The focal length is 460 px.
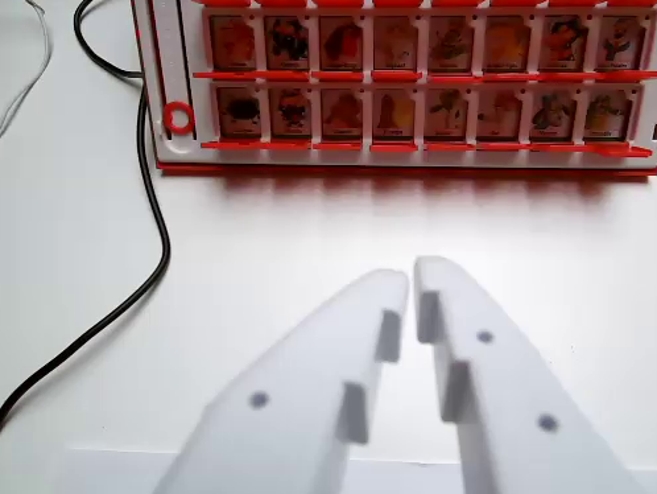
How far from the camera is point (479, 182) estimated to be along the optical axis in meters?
0.277

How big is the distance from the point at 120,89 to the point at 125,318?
0.567ft

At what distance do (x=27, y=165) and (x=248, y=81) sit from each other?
158 mm

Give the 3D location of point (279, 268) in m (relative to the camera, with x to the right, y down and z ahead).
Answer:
(-0.028, 0.012, 0.264)

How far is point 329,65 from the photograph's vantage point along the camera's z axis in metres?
0.266

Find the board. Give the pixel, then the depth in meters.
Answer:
[413, 50], 0.258 meters

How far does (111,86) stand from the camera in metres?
0.335

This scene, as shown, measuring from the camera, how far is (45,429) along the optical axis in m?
0.237

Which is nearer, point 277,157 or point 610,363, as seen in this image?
point 610,363

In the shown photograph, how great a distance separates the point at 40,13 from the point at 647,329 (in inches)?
18.80

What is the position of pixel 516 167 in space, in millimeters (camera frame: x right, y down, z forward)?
(115, -49, 271)

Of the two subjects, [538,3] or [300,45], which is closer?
[538,3]

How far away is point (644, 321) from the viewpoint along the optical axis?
9.15 inches

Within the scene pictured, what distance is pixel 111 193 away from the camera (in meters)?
0.295

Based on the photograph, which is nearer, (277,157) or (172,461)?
(172,461)

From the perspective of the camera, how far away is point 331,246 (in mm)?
267

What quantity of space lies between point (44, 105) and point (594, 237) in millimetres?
371

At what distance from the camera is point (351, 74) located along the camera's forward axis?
9.98 inches
